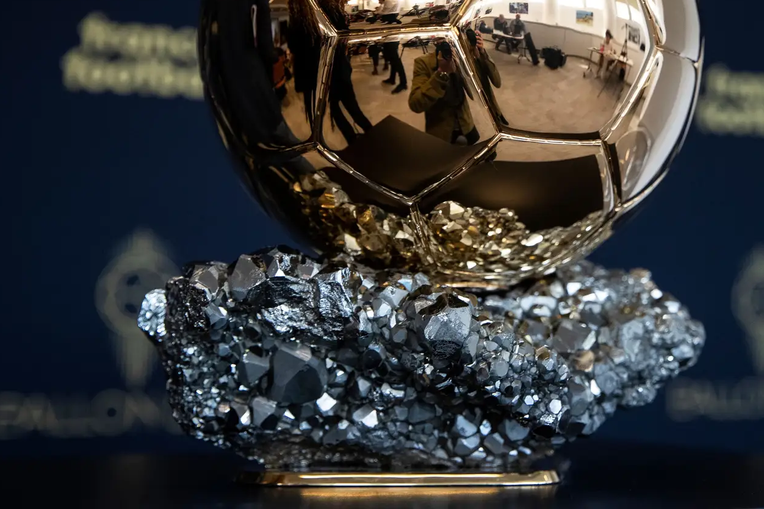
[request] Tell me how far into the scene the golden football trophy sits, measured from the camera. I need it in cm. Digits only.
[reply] 74.6
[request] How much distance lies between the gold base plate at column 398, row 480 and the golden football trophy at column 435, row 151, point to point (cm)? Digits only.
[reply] 15.1
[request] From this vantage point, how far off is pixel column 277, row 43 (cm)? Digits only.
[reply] 75.5
